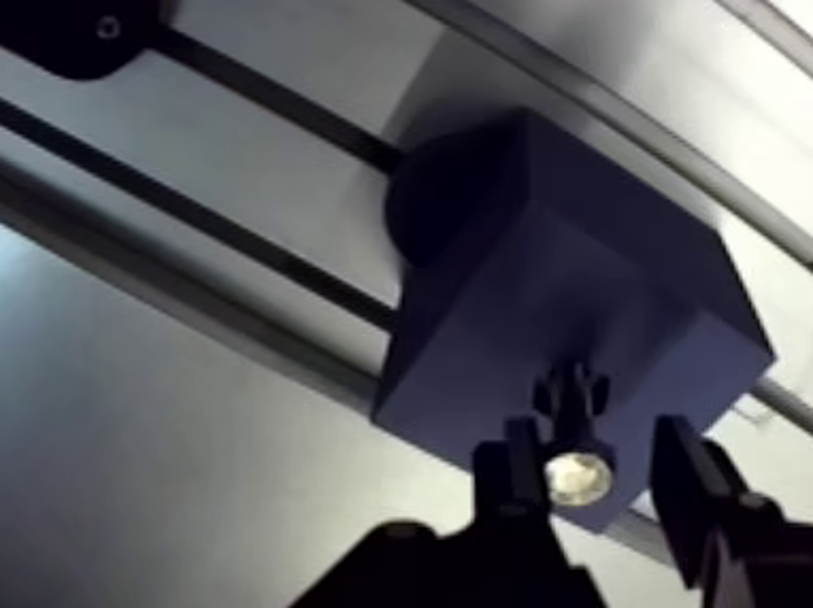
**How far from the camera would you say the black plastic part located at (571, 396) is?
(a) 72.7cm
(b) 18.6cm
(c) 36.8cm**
b

